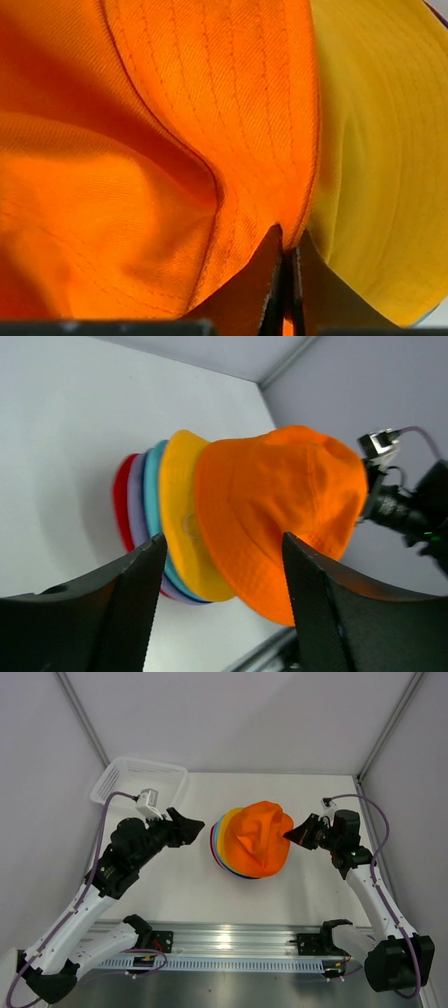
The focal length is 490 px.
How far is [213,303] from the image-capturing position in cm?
8.9

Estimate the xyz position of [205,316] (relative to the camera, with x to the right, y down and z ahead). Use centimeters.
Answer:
(-0.3, 2.4, 8.1)

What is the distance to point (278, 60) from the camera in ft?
0.471

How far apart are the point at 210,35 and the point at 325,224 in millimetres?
67

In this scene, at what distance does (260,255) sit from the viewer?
0.115 m

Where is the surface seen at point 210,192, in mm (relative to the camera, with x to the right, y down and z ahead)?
(-6, 9, 189)

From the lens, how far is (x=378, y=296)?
0.628 feet

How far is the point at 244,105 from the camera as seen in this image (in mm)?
150

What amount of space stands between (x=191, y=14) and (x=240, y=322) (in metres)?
0.104

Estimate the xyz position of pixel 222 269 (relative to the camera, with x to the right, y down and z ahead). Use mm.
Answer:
(-1, 36, 174)

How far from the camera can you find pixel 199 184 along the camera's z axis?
0.622ft

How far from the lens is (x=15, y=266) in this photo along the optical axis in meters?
0.222

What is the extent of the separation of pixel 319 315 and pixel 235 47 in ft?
0.304

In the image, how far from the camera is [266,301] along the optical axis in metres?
0.088

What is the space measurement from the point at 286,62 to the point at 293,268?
63 mm

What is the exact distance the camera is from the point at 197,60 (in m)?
0.155

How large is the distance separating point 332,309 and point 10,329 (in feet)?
0.188
